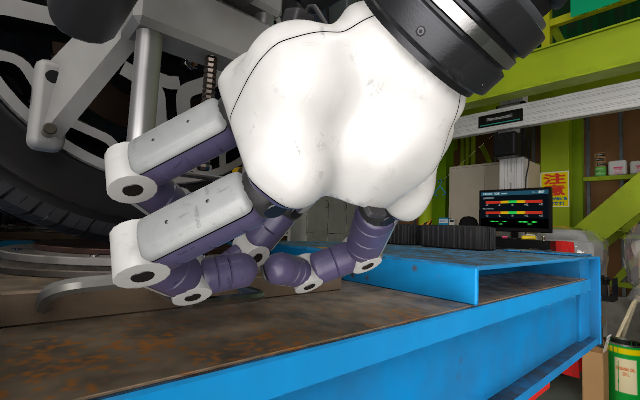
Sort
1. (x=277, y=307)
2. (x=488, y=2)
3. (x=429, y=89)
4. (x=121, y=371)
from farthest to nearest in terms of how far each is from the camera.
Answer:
(x=277, y=307) > (x=121, y=371) > (x=429, y=89) > (x=488, y=2)

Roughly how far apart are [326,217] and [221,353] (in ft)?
15.697

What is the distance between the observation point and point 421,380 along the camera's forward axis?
40.8 cm

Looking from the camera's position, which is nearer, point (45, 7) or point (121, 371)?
point (121, 371)

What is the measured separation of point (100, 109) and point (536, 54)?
3125mm

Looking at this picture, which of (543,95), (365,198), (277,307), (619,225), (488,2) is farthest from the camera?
(543,95)

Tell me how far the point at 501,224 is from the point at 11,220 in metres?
3.822

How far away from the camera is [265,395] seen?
0.241 metres

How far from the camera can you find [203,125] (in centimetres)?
20.6

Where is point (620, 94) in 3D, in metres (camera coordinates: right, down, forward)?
(2.157, -0.757, 2.556)

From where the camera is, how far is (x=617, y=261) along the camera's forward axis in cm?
368.1

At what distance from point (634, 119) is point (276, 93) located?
4.871 m

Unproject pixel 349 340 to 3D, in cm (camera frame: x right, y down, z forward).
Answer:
(2.5, 11.7, 29.8)

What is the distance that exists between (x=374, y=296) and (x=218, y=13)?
0.385 metres

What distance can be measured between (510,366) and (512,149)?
2.876m

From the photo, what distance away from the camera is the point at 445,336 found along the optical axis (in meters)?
0.398

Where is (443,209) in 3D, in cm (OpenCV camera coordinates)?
(163.0, 12.5, 469.9)

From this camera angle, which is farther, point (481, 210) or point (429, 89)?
point (481, 210)

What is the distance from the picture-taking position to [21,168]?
15.08 inches

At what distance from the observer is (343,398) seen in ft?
1.065

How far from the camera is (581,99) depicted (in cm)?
272.9

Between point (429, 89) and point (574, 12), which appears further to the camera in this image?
point (574, 12)

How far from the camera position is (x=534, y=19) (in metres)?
0.146
